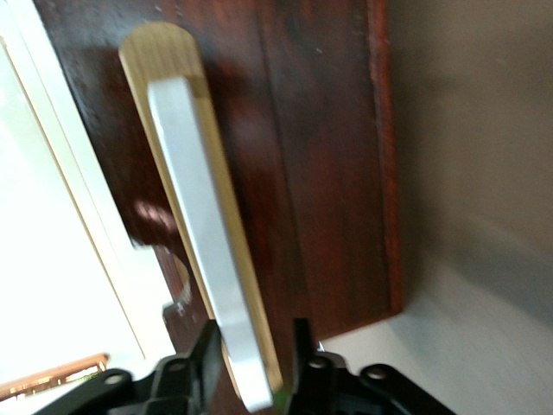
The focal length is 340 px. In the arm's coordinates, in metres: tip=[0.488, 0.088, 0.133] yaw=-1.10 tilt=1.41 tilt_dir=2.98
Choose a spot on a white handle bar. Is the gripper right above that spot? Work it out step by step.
White handle bar: at (194, 199)
Going straight down, the gripper lands at: (515, 242)
Offset right in the picture ≈ -0.025 m
Offset up in the picture ≈ 0.079 m
Picture right, in the arm's axes = (cos(yaw), sin(yaw)) = (cos(-1.10), sin(-1.10)) = (0.454, -0.891)
Picture up, in the arm's axes = (-sin(yaw), cos(yaw)) = (0.891, 0.454)
Move = offset right × picture right + offset up × picture up = -0.025 × (0.454, -0.891) + 0.079 × (0.891, 0.454) = (0.059, 0.058) m
Target = tip + move = (0.488, 0.088) + (0.059, 0.058) = (0.547, 0.146) m
Length of the move = √(0.059² + 0.058²) = 0.083 m
Lined up (within 0.02 m)? 0.083 ≥ 0.02, so no
